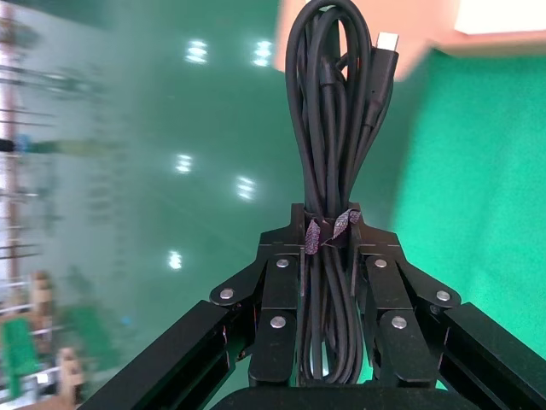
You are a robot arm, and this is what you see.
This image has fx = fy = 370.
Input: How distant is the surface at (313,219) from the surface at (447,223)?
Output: 31.6 centimeters.
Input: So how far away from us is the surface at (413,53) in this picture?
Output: 41.5 centimeters.
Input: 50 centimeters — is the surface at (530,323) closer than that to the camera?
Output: Yep.
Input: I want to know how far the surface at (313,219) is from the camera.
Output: 14.6 centimeters.
